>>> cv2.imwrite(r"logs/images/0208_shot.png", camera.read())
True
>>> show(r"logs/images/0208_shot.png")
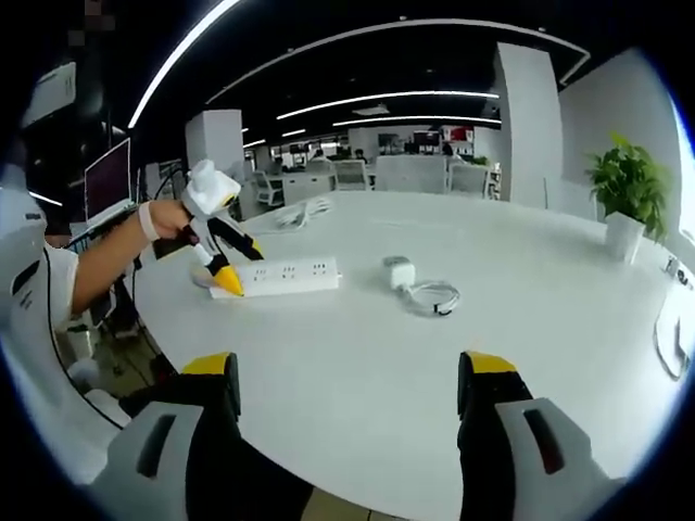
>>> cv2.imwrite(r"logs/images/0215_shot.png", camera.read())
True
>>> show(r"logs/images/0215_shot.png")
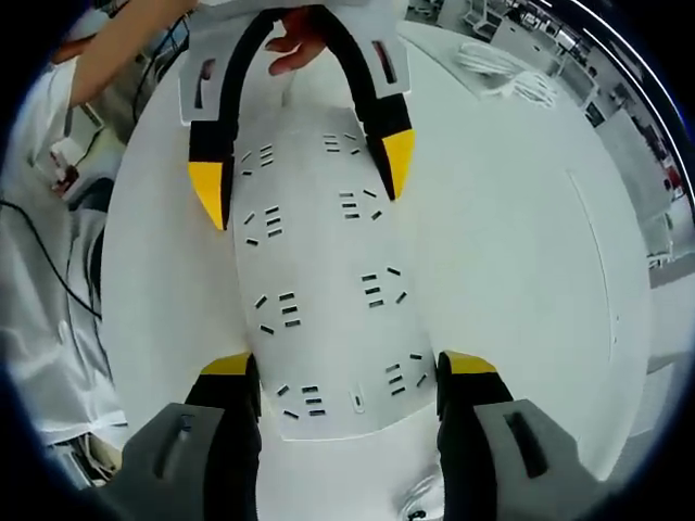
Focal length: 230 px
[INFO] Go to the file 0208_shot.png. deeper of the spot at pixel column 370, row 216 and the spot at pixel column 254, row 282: the spot at pixel column 370, row 216
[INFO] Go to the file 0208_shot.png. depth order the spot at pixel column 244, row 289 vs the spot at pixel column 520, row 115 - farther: the spot at pixel column 520, row 115
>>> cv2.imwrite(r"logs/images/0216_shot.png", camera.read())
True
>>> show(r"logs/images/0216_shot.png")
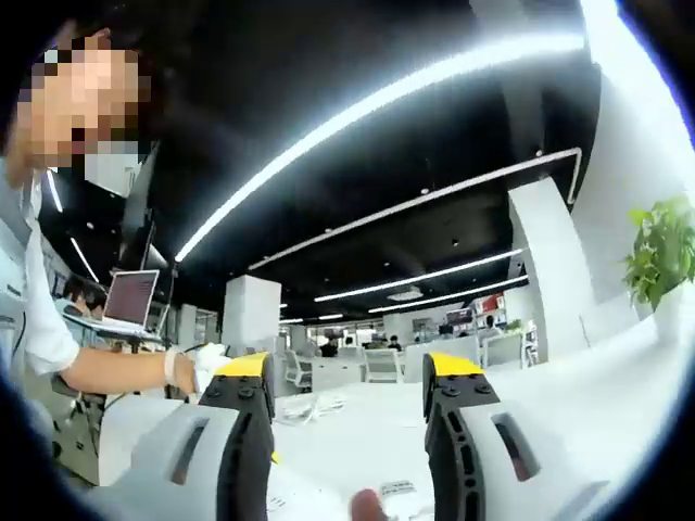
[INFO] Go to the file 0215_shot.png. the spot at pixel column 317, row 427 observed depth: 8.8 cm
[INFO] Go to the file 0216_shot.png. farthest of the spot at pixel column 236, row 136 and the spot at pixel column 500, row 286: the spot at pixel column 500, row 286
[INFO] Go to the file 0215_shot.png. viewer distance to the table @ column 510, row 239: 15.5 cm
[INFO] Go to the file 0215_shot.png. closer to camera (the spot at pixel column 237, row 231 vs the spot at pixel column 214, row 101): the spot at pixel column 214, row 101
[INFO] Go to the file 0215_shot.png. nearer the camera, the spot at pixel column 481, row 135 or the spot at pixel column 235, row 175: the spot at pixel column 235, row 175
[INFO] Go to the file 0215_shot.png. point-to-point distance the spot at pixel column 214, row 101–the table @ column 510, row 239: 22.2 cm
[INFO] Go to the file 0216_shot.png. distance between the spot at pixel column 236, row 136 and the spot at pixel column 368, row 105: 139.9 cm
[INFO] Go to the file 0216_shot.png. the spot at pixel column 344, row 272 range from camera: 507.2 cm
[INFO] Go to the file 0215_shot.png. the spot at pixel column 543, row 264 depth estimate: 15.3 cm
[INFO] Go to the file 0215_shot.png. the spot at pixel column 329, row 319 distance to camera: 10.2 cm
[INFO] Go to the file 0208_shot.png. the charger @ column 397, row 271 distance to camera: 30.6 cm
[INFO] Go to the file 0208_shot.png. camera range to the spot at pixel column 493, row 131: 396.3 cm
